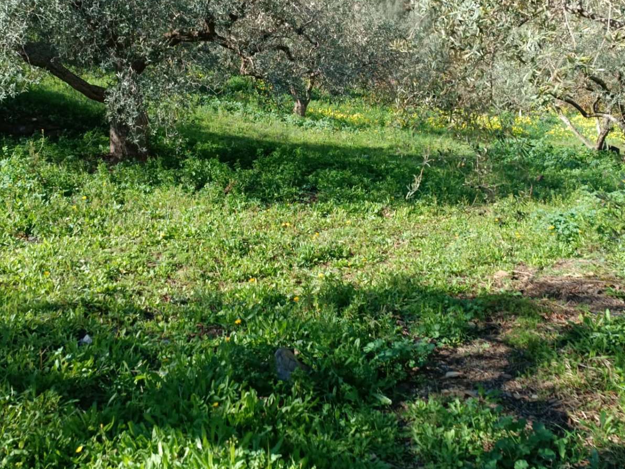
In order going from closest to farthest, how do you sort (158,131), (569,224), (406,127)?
(406,127) < (569,224) < (158,131)

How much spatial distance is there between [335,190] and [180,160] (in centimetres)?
314

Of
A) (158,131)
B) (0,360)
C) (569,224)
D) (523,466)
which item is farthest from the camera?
(158,131)

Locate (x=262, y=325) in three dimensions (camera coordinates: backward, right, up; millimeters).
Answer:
(-4640, -419, -762)

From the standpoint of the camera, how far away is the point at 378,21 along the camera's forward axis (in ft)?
58.8

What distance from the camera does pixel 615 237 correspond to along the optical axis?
152 inches

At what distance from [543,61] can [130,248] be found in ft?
16.4

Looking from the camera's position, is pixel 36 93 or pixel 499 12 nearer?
pixel 499 12

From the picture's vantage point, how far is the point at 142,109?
941 centimetres

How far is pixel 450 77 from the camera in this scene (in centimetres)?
455

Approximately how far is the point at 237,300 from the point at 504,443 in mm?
2913

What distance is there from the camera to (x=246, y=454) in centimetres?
304

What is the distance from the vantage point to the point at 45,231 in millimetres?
7099

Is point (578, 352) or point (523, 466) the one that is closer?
point (523, 466)

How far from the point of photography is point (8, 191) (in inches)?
323

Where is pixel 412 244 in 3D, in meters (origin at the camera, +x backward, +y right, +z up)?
(-7.68, 1.40, -0.14)

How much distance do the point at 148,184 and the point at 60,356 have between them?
5.85 m

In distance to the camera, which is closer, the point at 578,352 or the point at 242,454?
the point at 242,454

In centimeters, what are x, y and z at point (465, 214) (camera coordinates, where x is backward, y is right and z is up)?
(-939, 262, 34)

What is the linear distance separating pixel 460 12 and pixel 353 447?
121 inches

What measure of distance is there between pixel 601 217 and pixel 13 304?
7.74 metres

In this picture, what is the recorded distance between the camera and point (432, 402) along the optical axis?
3.75 metres

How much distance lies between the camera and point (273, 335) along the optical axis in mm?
4413
